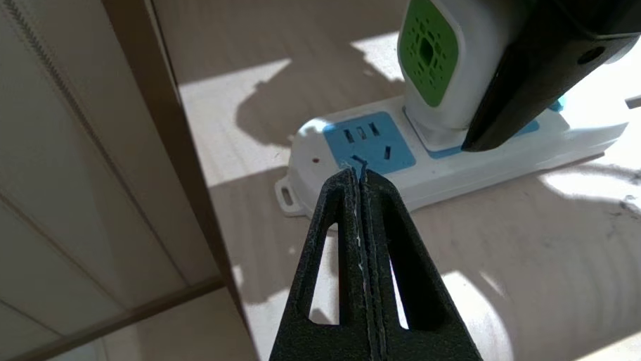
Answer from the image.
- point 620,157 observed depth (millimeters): 265
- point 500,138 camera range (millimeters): 186
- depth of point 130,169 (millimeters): 587
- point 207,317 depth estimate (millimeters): 929
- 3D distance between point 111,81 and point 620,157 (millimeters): 444
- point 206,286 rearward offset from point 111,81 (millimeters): 473
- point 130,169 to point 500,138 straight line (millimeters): 509
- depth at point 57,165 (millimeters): 528
